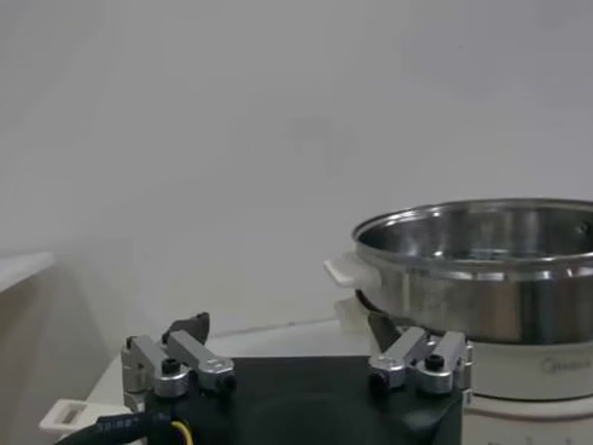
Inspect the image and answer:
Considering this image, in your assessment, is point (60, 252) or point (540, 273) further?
point (60, 252)

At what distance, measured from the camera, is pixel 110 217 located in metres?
0.683

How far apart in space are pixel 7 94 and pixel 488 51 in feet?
2.685

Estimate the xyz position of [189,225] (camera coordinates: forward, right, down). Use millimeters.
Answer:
(705, -195, 5)

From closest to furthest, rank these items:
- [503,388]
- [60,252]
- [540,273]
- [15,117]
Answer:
[540,273]
[503,388]
[15,117]
[60,252]

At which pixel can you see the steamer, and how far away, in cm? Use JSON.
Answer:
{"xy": [506, 272], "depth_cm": 32.9}

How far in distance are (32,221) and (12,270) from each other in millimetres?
129

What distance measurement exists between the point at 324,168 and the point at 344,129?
76 mm

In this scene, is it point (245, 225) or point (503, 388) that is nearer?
point (503, 388)

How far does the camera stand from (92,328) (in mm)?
720

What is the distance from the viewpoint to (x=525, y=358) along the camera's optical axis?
0.344m

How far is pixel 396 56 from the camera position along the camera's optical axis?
2.266 feet

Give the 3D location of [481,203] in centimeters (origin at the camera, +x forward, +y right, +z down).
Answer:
(56.4, 25.3, -2.6)

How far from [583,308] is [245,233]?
1.670 ft

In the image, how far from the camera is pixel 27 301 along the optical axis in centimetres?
69.3

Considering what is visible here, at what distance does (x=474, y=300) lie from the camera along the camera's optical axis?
345 millimetres

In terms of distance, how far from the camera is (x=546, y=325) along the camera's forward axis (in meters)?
0.335

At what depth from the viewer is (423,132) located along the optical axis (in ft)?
2.377
